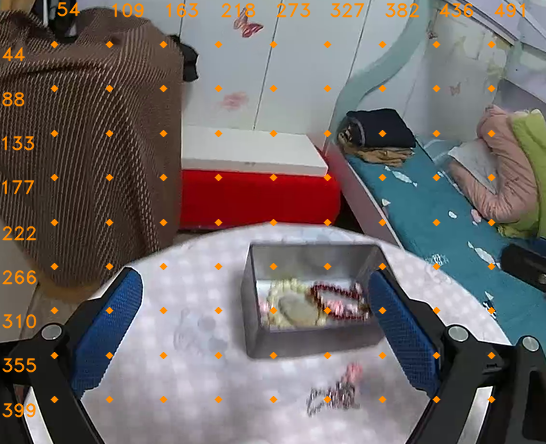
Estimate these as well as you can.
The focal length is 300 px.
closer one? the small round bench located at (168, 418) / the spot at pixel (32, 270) small round bench located at (168, 418)
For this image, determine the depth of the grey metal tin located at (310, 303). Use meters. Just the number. 0.313
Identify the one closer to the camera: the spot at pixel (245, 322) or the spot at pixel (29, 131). spot at pixel (245, 322)
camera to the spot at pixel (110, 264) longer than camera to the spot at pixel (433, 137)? no
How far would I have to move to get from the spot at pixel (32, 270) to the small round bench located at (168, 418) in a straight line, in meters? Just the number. 0.939
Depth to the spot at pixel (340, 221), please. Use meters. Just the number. 1.478
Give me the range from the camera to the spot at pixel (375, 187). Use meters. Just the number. 1.110
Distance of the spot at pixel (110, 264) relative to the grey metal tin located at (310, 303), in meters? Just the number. 0.554
